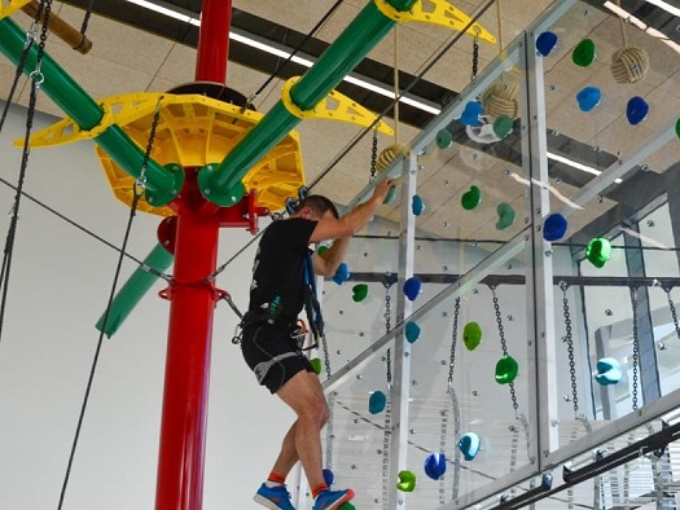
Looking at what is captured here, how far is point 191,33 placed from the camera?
9.34 meters

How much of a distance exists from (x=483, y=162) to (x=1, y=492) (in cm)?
575

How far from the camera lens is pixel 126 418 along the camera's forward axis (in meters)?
9.59

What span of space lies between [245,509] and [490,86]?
20.0 feet

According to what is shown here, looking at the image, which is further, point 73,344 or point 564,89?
point 73,344

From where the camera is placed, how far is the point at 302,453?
4.52m

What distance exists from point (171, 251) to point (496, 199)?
8.66 ft

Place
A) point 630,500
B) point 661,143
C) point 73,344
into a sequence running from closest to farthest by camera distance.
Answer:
point 661,143, point 630,500, point 73,344

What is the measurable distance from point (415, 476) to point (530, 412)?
3.12ft

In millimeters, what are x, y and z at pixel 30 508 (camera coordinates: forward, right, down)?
(8857, -2398, 1962)

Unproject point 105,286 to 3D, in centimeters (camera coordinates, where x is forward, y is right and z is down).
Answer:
(997, -205, 28)

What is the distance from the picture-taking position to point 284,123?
205 inches

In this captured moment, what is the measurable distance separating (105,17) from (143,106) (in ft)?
12.0

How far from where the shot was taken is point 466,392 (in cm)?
451

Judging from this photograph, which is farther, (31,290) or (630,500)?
(31,290)

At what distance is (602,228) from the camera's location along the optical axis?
12.5 ft

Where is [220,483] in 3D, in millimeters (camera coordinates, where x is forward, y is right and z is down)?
(9763, -1019, 1956)

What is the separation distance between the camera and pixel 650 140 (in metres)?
3.63

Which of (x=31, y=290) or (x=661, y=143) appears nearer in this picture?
(x=661, y=143)

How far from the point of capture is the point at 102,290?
391 inches

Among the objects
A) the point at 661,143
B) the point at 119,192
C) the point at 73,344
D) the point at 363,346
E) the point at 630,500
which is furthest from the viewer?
the point at 73,344

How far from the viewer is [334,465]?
217 inches

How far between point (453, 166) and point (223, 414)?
18.9ft
